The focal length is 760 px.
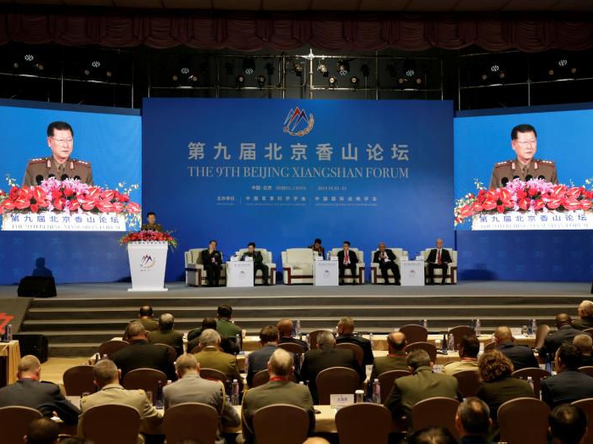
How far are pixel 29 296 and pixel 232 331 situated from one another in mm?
5267

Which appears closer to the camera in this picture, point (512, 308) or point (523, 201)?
point (512, 308)

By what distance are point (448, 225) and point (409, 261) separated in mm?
2202

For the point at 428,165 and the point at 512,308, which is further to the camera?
the point at 428,165

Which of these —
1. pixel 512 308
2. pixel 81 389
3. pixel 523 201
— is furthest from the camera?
pixel 523 201

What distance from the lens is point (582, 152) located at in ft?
52.1

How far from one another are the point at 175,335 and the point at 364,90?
36.5 feet

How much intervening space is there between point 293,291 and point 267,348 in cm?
684

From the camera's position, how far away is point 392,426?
4.78 meters

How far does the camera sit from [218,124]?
54.3 feet

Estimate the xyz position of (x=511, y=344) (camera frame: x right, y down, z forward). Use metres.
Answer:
(1.76, 1.00, 6.21)

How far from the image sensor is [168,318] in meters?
7.16

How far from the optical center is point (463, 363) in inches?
215

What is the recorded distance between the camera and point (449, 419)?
176 inches

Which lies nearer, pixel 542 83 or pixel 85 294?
pixel 85 294

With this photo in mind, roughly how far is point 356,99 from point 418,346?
35.1ft

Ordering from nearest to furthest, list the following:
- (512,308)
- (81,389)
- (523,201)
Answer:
(81,389), (512,308), (523,201)

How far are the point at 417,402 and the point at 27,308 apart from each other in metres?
8.17

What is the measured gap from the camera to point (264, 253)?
15751mm

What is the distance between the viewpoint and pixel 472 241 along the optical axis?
16.7 m

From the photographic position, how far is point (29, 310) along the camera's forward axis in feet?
37.3

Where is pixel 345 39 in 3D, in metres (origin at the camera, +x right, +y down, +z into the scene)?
(0.86, -3.20, 13.30)

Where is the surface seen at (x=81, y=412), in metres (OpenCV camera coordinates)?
(-1.28, 1.13, 4.51)
